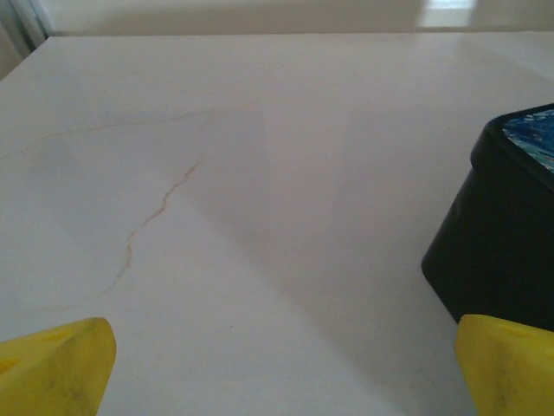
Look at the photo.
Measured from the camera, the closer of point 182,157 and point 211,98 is point 182,157.
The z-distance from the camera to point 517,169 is 10 cm.
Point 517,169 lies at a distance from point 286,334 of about 11 cm.
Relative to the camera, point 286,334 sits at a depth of 16 cm.
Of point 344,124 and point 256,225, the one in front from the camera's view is point 256,225.
